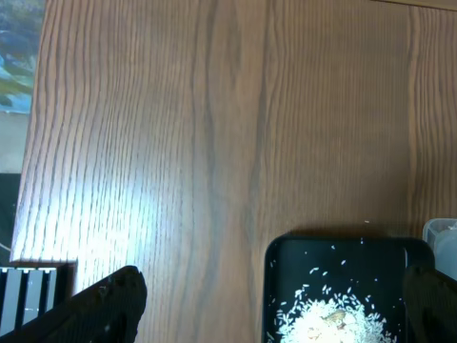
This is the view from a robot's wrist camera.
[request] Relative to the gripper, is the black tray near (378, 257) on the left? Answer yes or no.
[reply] No
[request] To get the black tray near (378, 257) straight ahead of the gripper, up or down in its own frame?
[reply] Down
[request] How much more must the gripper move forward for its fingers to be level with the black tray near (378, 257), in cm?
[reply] 21.7 cm
